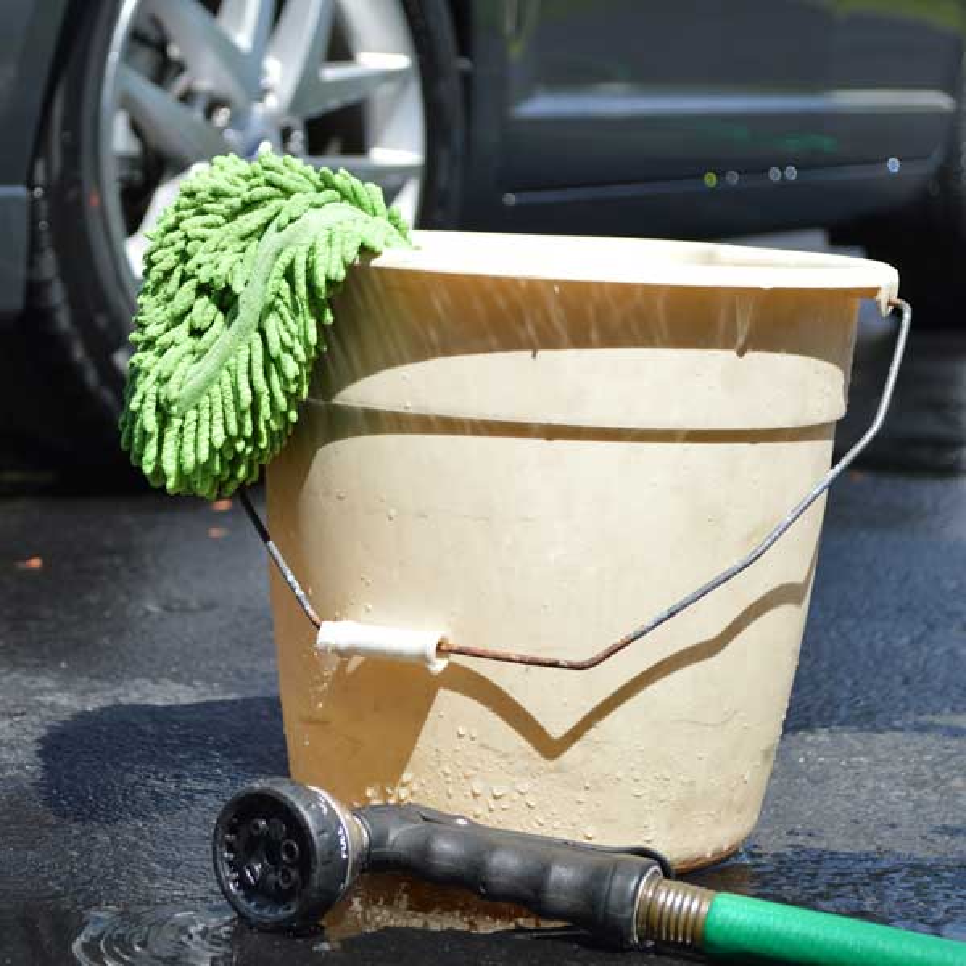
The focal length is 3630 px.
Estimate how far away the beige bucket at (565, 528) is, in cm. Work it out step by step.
Endpoints: (670, 239), (670, 865)
Actual span ≈ 26.4 cm
Apparent span = 865 − 239 = 626 px
Distance = focal length × actual span / apparent span = 3630 × 26.4 / 626 = 153.1 cm
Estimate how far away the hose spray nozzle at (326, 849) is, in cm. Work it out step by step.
Endpoints: (211, 849), (658, 867)
Actual span ≈ 18.4 cm
Apparent span = √((658 − 211)² + (867 − 849)²) = 447 px
Distance = focal length × actual span / apparent span = 3630 × 18.4 / 447 = 149.4 cm
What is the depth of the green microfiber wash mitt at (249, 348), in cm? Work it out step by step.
Endpoints: (344, 170), (146, 481)
Actual span ≈ 15.6 cm
Apparent span = √((344 − 146)² + (481 − 170)²) = 369 px
Distance = focal length × actual span / apparent span = 3630 × 15.6 / 369 = 153.5 cm
